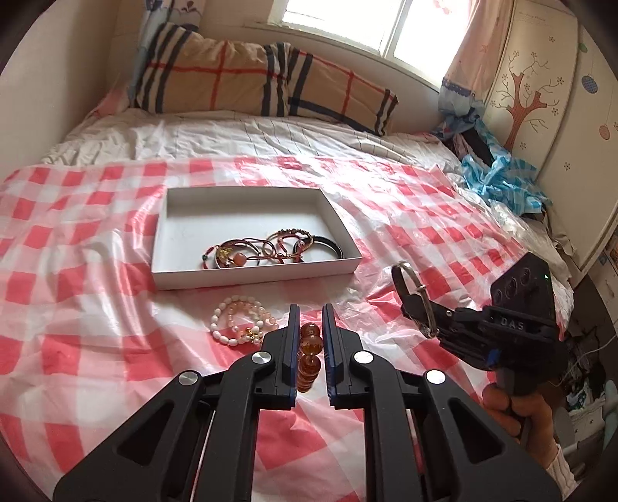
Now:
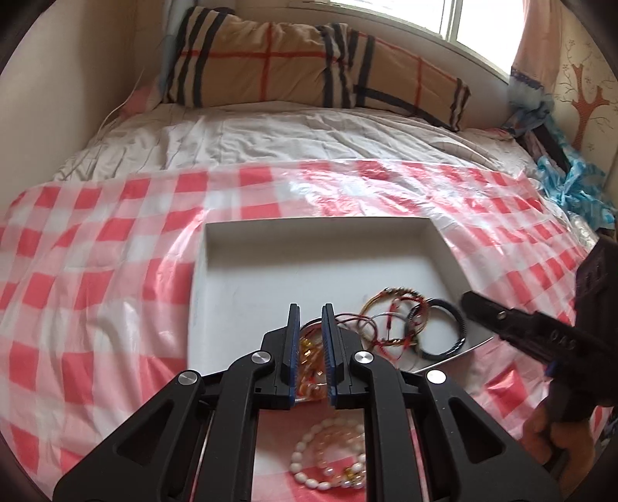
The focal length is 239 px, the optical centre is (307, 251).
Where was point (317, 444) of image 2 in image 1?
[228, 311]
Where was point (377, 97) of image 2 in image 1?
[308, 107]
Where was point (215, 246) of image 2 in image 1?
[172, 204]
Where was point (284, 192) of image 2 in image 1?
[220, 176]
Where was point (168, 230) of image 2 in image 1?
[139, 197]
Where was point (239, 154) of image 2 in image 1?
[190, 152]
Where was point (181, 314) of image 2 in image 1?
[149, 241]
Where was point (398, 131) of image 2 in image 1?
[321, 135]
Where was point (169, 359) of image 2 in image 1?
[140, 264]
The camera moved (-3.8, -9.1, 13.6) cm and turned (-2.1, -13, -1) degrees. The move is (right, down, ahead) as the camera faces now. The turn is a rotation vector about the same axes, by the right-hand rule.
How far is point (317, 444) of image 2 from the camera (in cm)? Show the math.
In image 1: (228, 311)
Lens distortion: too large to triangulate
Estimated depth ≈ 14.0 cm
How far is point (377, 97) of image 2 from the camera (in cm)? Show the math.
In image 1: (308, 107)
Lens distortion: too large to triangulate
Estimated depth ≈ 69.0 cm
